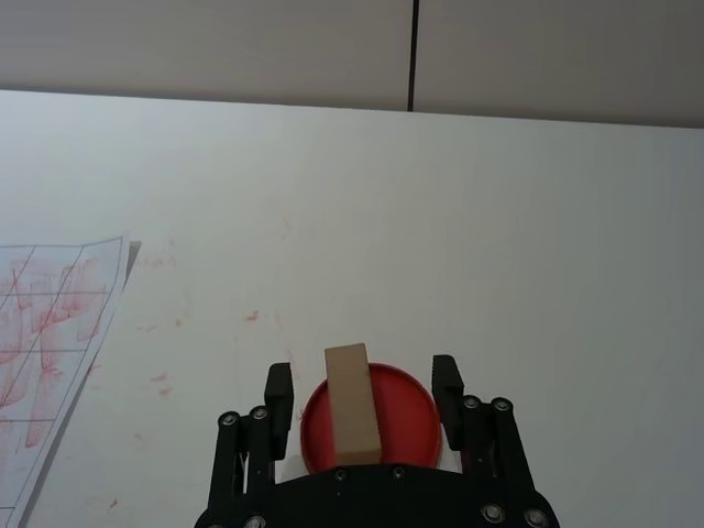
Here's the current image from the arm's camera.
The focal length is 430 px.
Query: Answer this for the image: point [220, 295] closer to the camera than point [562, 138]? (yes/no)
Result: yes
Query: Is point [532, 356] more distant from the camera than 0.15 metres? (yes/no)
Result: yes
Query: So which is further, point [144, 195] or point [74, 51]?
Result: point [74, 51]
